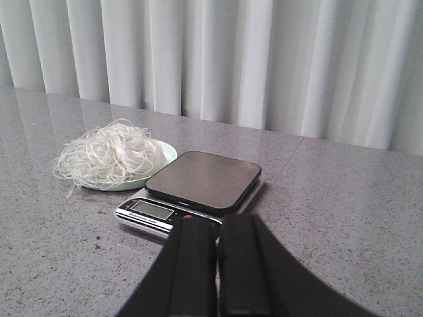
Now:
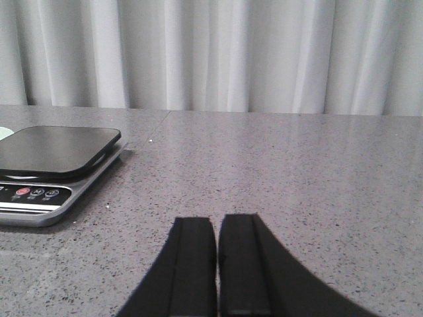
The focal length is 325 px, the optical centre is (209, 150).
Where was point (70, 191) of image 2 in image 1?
[220, 226]
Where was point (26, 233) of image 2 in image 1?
hidden
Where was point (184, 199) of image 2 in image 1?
[315, 253]
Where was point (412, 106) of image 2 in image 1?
out of view
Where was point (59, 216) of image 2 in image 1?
hidden
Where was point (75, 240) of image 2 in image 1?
hidden
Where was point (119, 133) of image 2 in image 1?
[260, 169]
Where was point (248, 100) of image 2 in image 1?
[391, 136]
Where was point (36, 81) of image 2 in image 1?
[190, 96]
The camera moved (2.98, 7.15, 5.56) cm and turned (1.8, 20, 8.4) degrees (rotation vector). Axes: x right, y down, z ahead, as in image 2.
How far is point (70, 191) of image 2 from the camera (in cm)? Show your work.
Match in image 1: (220, 226)
Lens distortion: small
With the camera's turn undone = (220, 226) rotated by (-1.8, -20, -8.4) degrees = (116, 247)
Parallax in y = 247 − 191 = 56 px
Pixels from centre = 247 − 150 = 97 px
Depth = (focal length × move down − pixels from centre × move ahead) ÷ parallax = (325 × 7.15 − 97 × 5.56) ÷ 56 = (2323.75 − 539.32) ÷ 56 = 1784.43 ÷ 56 = 31.9 cm
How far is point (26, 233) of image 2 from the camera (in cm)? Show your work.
Match in image 1: hidden, so can't triangulate
Depth ≈ 29.1 cm
